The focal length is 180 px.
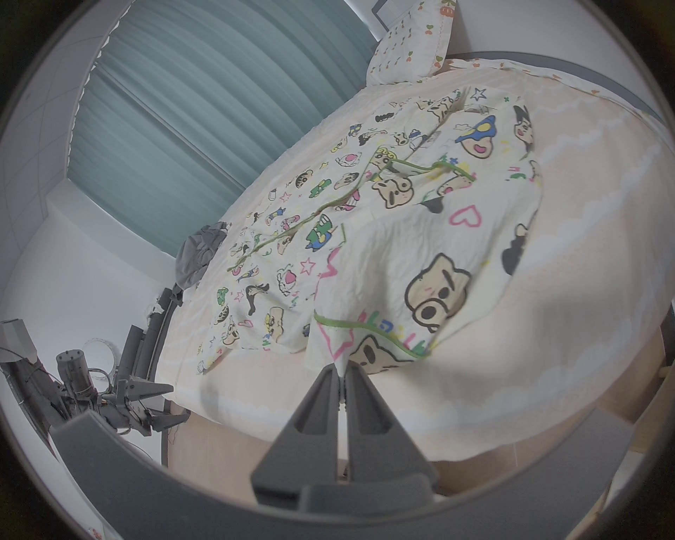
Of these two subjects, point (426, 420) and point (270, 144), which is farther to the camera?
point (270, 144)

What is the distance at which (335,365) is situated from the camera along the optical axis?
77 mm

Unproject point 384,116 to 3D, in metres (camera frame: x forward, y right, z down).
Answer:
(0.306, 0.101, -0.326)

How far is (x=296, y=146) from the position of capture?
90.2cm

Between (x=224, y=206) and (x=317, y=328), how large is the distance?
6.886ft

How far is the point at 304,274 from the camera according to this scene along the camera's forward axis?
0.700 ft

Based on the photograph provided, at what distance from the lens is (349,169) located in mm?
283

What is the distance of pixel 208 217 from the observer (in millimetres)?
1736

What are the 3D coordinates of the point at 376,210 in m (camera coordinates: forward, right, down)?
(0.184, 0.042, -0.063)

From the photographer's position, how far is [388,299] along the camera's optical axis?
8.6 cm

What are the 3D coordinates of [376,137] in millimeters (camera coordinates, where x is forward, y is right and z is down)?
(273, 70, -235)

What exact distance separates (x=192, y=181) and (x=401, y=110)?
78.83 inches

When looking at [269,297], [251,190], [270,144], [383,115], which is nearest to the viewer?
[269,297]

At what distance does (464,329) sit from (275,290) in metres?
0.216

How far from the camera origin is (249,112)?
1066 millimetres

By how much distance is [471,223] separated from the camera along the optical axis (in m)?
0.086

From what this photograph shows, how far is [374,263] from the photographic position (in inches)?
3.14

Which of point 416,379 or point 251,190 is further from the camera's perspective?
point 251,190

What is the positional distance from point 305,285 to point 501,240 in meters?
0.178

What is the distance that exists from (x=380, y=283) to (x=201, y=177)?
81.32 inches

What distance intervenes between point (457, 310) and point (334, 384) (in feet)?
0.270

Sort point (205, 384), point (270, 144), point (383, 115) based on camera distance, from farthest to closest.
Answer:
point (270, 144), point (383, 115), point (205, 384)

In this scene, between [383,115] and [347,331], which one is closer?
[347,331]
